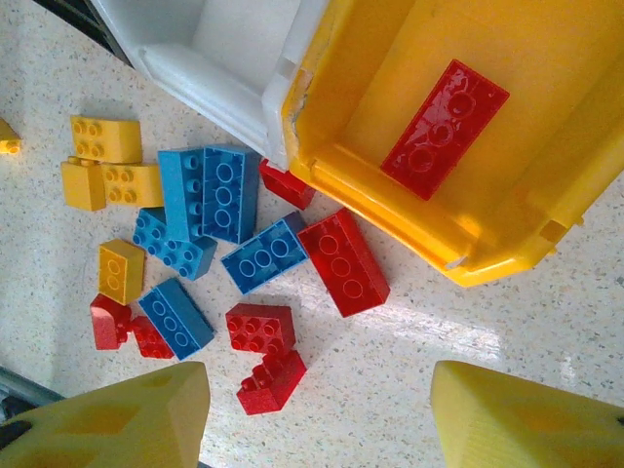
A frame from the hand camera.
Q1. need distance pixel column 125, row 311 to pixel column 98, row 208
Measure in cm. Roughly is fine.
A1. 10 centimeters

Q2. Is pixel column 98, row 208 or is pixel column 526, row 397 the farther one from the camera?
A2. pixel column 98, row 208

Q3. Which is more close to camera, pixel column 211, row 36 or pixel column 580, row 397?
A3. pixel column 580, row 397

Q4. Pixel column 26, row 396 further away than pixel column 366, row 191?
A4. yep

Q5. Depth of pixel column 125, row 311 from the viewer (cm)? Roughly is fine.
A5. 35 centimeters

